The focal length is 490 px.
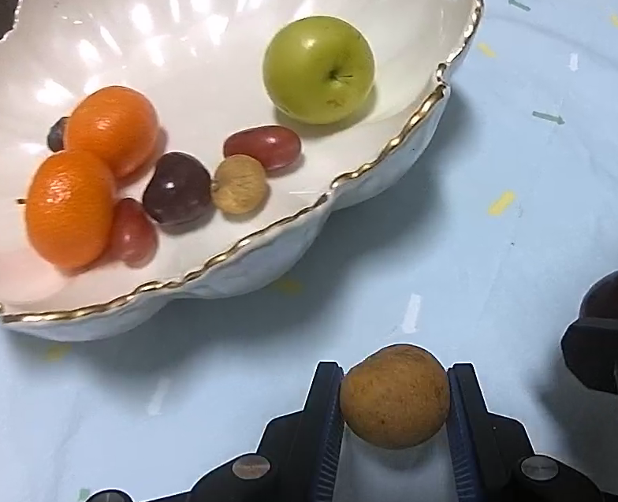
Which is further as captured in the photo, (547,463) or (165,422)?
(165,422)

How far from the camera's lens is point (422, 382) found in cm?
10.2

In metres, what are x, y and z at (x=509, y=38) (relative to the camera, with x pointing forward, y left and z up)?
(0.241, -0.110, 0.123)

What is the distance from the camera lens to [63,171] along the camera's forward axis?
0.558 feet

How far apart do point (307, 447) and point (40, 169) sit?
15.3 cm

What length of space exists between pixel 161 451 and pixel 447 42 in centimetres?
18.1

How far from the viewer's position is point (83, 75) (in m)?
0.266

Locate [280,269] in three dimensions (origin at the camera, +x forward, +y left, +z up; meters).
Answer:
(0.142, 0.008, -0.005)

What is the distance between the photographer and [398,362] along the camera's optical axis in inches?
4.15

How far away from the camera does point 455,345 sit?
0.512ft

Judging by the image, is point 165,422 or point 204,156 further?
point 204,156

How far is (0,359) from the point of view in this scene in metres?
0.182

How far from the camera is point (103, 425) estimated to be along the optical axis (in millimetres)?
161

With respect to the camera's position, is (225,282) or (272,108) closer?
(225,282)

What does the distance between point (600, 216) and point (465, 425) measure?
5.04 inches

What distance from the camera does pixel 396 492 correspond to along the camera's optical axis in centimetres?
13.4

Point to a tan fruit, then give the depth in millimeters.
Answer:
(394, 406), 99 millimeters

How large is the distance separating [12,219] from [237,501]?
0.201 meters
